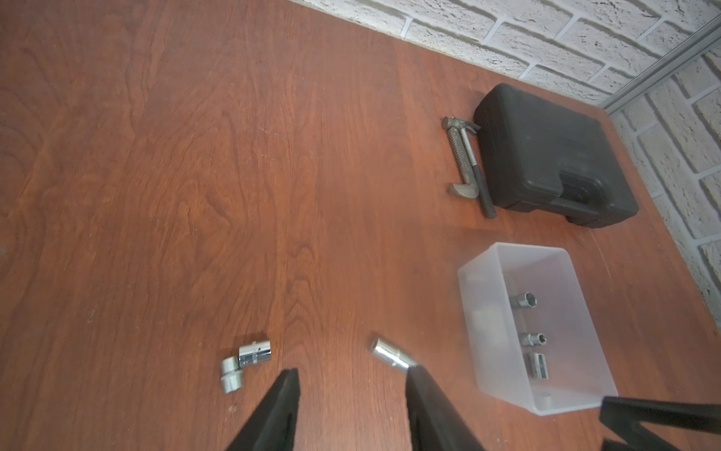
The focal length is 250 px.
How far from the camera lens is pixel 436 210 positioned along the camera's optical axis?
34.9 centimetres

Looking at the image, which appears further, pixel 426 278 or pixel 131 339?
pixel 426 278

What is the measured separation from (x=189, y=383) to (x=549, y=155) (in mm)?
495

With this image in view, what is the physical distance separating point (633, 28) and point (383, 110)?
586 mm

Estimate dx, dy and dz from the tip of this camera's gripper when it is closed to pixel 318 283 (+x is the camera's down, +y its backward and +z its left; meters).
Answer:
(0.001, -0.167, 0.039)

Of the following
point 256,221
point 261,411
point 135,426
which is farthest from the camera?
point 256,221

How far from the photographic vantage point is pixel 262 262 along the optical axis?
0.830 feet

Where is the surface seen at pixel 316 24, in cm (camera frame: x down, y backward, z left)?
(-32.0, -41.8, 6.5)

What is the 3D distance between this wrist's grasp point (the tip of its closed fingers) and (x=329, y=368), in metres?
0.160

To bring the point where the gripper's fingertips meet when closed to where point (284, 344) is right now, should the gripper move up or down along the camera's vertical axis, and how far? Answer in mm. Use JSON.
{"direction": "down", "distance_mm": 47}

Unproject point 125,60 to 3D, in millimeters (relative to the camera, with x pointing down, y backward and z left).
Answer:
(-183, -288, 263)

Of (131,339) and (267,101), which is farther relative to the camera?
(267,101)

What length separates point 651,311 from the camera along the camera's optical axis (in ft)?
1.361

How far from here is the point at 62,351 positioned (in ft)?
0.612

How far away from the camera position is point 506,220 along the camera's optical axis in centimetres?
38.3

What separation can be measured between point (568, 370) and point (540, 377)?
29 millimetres

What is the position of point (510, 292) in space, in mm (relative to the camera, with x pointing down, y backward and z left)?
(77, -335, -207)

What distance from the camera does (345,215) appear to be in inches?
11.89

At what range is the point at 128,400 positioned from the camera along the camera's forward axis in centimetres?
18.8

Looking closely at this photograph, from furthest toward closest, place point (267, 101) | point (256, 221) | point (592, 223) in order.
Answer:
point (592, 223) → point (267, 101) → point (256, 221)

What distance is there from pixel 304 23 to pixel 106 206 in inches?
14.71

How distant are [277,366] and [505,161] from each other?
38.5 centimetres

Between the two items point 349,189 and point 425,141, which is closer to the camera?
point 349,189

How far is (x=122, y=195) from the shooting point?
236mm

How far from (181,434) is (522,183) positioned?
0.439 meters

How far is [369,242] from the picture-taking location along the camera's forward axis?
11.77 inches

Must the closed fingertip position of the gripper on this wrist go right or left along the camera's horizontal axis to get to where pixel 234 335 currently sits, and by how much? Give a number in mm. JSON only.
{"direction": "left", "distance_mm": 107}
